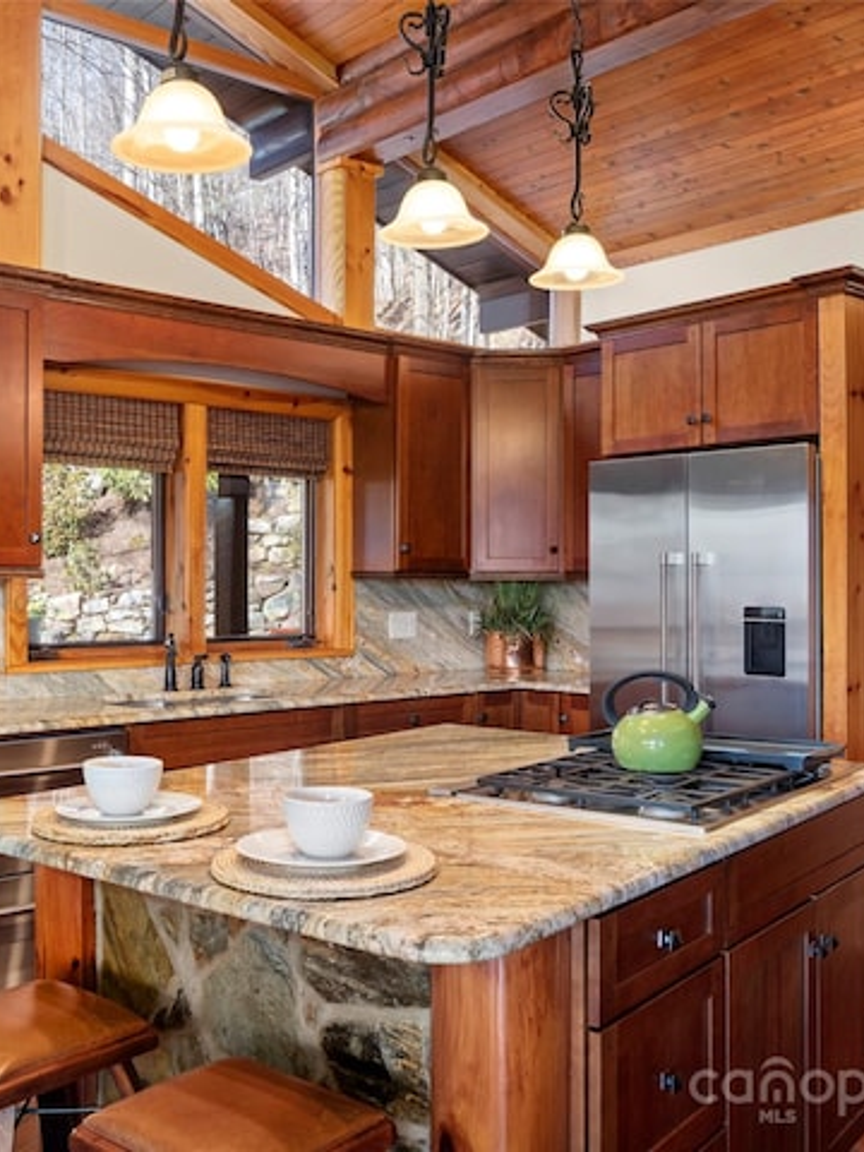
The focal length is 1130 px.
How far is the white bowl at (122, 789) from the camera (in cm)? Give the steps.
Edge pixels: (83, 780), (161, 780)
Physical size ~ 12.9 cm
Apparent size = 161 - 83 = 78 px
Distance = focal length * physical size / apparent size = 1130 * 12.9 / 78 = 186.9 cm
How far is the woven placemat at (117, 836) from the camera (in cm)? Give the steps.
Edge pixels: (30, 831), (227, 823)
Physical size ~ 31.9 cm
Apparent size = sqrt((227 - 30)**2 + (831 - 823)**2) = 197 px
Distance = focal length * physical size / apparent size = 1130 * 31.9 / 197 = 183.0 cm
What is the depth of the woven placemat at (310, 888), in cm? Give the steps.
Edge pixels: (209, 873), (436, 873)
Physical size ~ 30.8 cm
Apparent size = 436 - 209 = 227 px
Distance = focal length * physical size / apparent size = 1130 * 30.8 / 227 = 153.3 cm
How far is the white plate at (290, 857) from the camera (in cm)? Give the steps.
Edge pixels: (234, 847), (407, 851)
Physical size ~ 25.1 cm
Apparent size = sqrt((407 - 234)**2 + (851 - 847)**2) = 173 px
Distance = focal length * physical size / apparent size = 1130 * 25.1 / 173 = 163.9 cm
